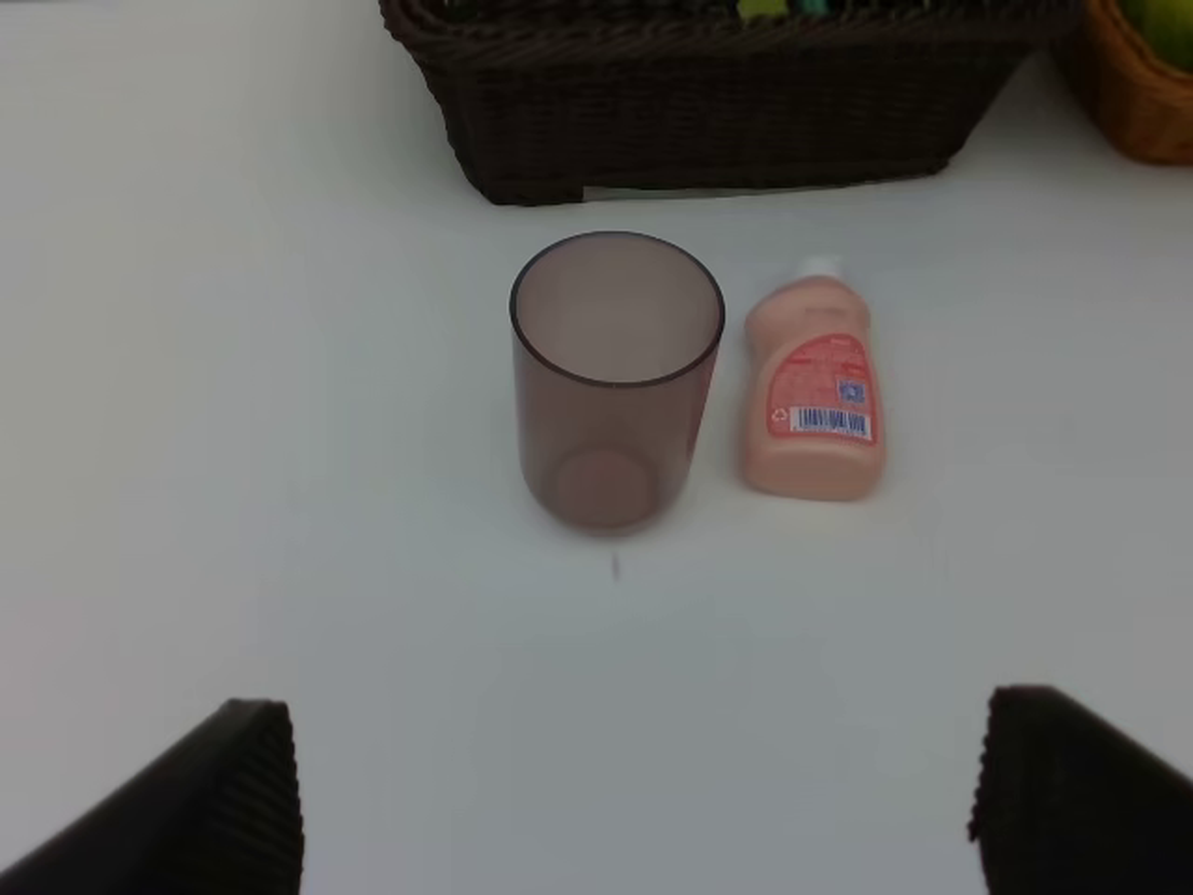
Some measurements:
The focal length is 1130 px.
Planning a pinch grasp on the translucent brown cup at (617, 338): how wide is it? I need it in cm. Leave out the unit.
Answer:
6.1
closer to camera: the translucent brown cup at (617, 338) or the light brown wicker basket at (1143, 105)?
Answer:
translucent brown cup
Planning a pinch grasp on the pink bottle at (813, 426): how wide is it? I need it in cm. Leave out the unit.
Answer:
4.7
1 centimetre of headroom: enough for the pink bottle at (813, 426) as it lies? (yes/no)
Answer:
no
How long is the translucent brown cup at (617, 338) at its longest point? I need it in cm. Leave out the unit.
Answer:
10.9
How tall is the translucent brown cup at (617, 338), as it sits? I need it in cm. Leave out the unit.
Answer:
9.7
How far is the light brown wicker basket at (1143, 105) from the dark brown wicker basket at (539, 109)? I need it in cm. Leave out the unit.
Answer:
28.4
